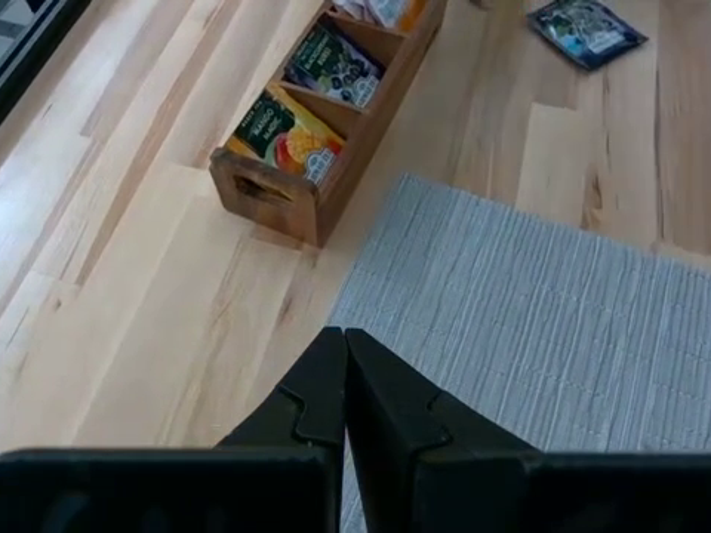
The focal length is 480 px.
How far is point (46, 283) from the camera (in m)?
0.331
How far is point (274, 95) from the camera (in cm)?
32.0
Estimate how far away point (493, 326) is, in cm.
30.0
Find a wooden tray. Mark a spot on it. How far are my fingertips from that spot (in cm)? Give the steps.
Where the fingertips would meet: at (351, 354), depth: about 11.0 cm
Wooden tray: at (295, 206), depth: about 29.6 cm
Ahead = object depth - fingertip depth = 29.6 - 11.0 = 18.6 cm
Right of the fingertips: about -1.7 cm
Down from the fingertips: about -5.9 cm
Total distance = sqrt(ahead^2 + right^2 + down^2) = sqrt(18.6^2 + (-1.7)^2 + (-5.9)^2) = 19.6 cm
